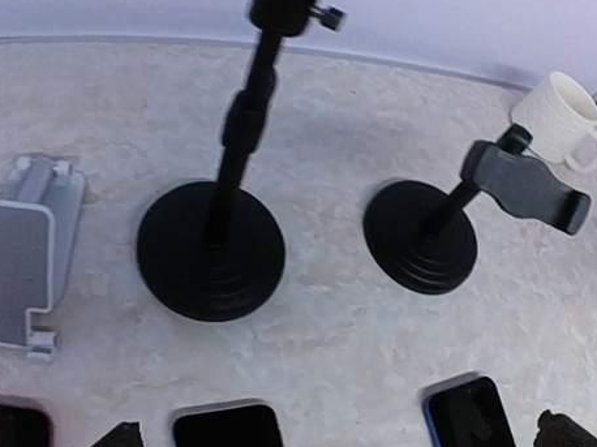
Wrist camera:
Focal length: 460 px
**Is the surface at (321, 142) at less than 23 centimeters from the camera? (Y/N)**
N

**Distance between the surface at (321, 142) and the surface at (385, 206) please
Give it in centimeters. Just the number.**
9.1

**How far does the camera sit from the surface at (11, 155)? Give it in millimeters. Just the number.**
335

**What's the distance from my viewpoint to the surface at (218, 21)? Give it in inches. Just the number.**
18.9

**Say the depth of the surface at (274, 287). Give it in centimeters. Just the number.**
33.7

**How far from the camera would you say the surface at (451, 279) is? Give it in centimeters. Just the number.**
38.1

